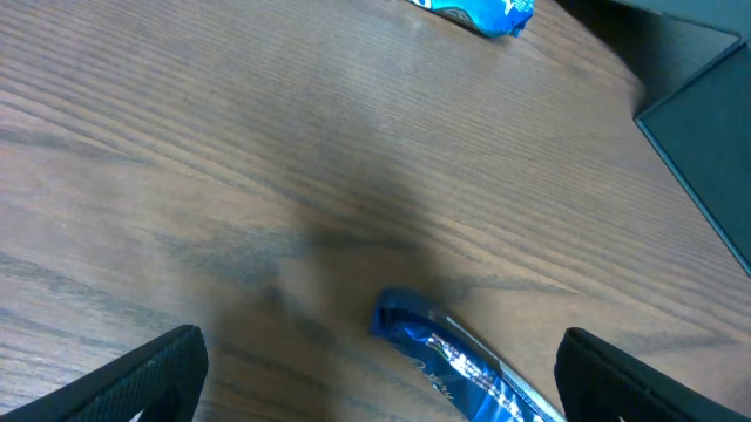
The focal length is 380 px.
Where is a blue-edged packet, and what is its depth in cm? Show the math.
Pixel: (473, 379)
Edges: (441, 392), (482, 345)
Size in the image = sqrt((482 - 441)^2 + (392 - 345)^2) = 62 px
True size: about 3.2 cm
Depth = focal length * true size / size in the image = 380 * 3.2 / 62 = 19.6 cm
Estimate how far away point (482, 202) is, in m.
0.238
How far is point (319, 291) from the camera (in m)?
0.195
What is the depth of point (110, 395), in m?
0.064
